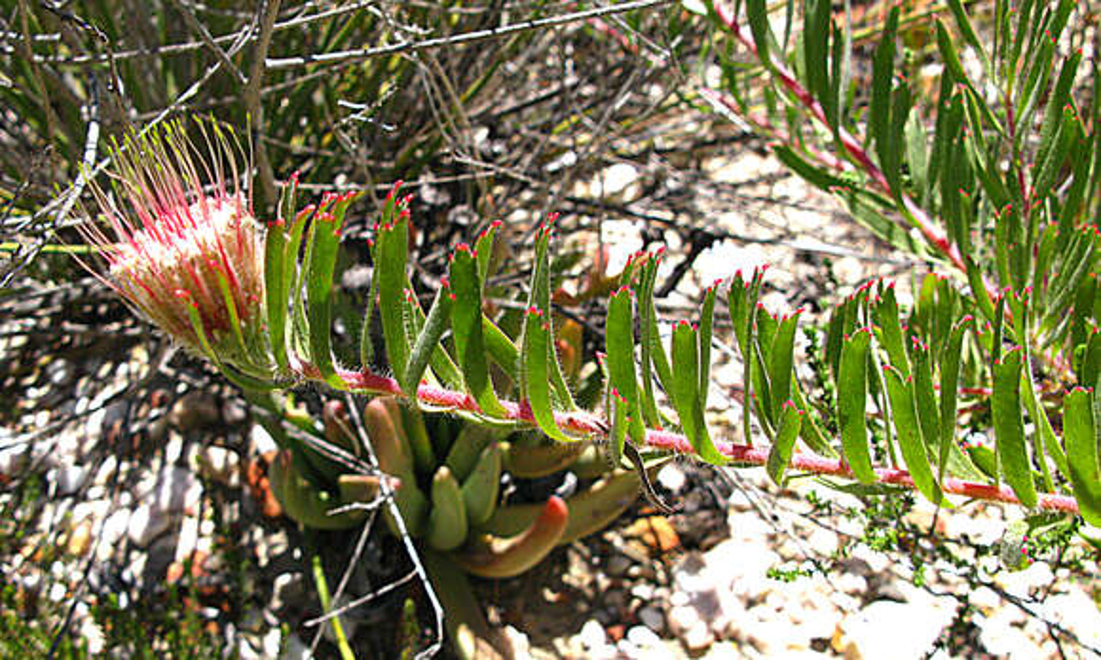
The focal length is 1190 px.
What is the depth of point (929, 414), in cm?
42.4
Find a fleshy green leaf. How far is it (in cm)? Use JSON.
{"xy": [471, 330], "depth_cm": 38.4}
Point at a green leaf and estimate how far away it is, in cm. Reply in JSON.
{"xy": [279, 274], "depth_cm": 36.4}
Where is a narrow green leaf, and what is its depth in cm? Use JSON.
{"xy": [323, 281], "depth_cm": 38.0}
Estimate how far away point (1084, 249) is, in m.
0.51
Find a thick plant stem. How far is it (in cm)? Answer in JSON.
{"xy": [678, 442], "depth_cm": 41.2}
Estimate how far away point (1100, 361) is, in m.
0.43
